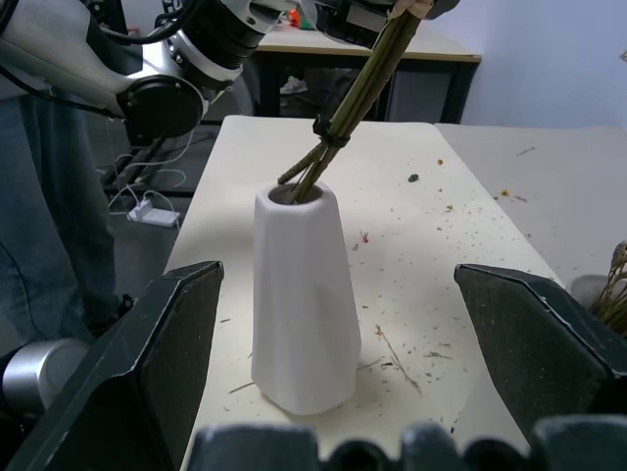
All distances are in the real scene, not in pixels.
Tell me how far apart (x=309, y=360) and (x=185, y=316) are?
5.83 inches

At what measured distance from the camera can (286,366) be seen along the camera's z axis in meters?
0.21

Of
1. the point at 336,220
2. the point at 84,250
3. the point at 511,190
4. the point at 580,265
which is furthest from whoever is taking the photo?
the point at 84,250

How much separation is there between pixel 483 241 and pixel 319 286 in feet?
0.96

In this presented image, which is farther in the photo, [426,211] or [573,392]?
[426,211]

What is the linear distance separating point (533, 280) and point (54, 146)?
3.119ft

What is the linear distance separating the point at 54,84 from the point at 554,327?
35.4 cm

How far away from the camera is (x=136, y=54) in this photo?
300mm

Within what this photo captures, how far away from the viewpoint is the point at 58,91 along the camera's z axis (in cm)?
34.2

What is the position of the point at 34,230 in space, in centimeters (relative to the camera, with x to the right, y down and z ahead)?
(-55.2, -0.9, 76.9)

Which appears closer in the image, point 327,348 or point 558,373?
point 558,373

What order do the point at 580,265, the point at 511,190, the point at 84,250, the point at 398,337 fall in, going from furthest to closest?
the point at 84,250, the point at 511,190, the point at 580,265, the point at 398,337

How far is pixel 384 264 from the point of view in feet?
1.25

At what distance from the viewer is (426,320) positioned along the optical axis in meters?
0.32

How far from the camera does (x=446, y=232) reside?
0.43 m

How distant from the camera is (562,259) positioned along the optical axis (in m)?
0.41

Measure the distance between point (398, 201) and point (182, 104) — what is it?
0.916 ft

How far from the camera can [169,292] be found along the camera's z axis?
7.3 cm

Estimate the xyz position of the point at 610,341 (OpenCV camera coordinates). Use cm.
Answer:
(4.8, 1.7, 6.2)

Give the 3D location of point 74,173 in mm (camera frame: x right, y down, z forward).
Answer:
(-525, -137, 859)

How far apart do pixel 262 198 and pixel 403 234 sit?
27.3 centimetres

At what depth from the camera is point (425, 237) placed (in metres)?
0.42

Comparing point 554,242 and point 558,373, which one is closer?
point 558,373
